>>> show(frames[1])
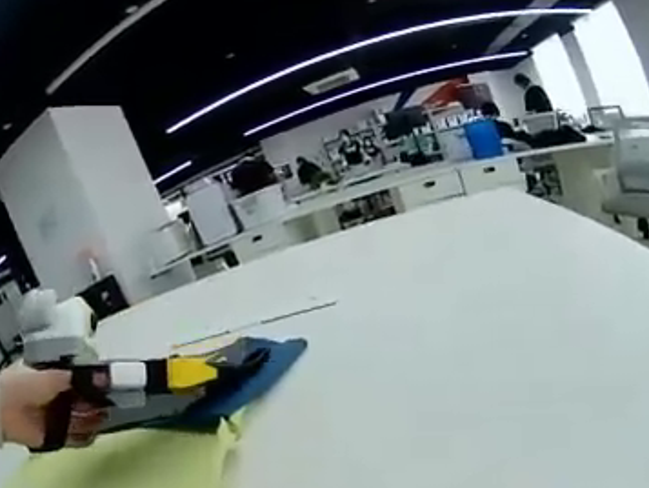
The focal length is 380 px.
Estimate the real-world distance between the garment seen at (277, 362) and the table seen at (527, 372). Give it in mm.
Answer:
247 millimetres
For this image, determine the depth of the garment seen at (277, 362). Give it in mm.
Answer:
382 millimetres
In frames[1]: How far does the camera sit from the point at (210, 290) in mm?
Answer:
977 millimetres
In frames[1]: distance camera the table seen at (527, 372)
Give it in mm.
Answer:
244 millimetres
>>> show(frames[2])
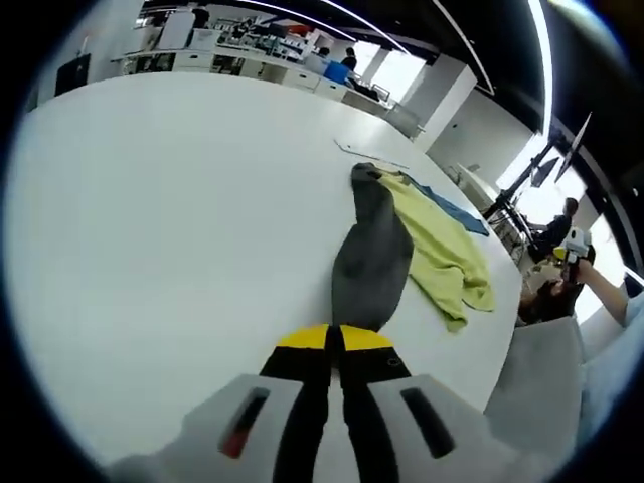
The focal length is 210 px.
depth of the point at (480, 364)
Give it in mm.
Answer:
226 millimetres
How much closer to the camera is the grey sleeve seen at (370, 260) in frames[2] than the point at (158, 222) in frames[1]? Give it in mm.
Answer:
3069 millimetres
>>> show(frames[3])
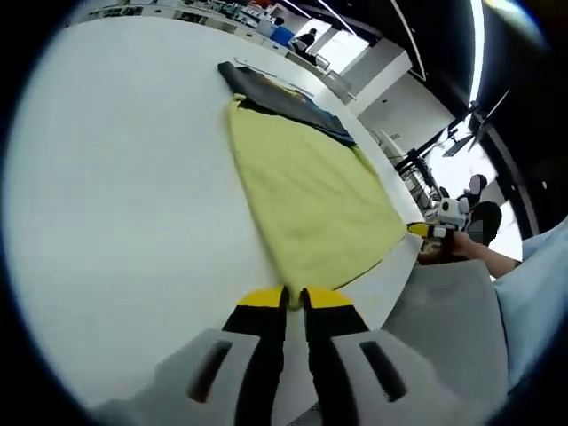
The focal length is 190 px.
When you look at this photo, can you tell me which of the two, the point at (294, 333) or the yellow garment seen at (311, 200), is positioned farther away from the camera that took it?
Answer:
the yellow garment seen at (311, 200)
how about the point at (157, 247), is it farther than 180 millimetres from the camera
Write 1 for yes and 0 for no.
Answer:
0
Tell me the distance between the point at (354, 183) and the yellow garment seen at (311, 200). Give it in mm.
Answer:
140 millimetres
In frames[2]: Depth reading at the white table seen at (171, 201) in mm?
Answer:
179 millimetres
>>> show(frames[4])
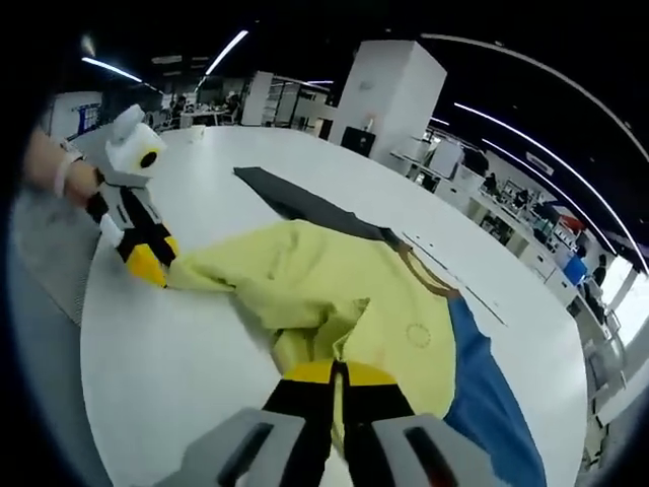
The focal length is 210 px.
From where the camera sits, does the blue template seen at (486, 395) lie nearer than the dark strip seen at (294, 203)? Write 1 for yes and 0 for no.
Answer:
1
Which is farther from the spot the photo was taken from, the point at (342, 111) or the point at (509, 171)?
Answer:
the point at (509, 171)
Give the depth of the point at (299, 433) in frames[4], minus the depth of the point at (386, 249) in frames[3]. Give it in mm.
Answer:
-215 millimetres
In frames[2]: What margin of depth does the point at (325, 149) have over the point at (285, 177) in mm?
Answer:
130 millimetres
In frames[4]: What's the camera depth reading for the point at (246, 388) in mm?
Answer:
139 millimetres
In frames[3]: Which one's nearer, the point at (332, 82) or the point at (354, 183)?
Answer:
the point at (354, 183)
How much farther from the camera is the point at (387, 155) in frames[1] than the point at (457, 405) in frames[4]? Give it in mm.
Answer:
5783 millimetres
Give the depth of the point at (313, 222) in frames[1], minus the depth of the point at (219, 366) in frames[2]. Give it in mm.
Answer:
3133 millimetres
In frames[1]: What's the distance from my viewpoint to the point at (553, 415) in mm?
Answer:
193 millimetres
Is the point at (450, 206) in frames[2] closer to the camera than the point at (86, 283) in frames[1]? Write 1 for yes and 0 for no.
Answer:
1
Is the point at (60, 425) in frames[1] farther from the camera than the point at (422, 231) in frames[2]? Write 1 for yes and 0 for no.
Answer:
0
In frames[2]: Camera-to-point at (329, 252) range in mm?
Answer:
241 millimetres
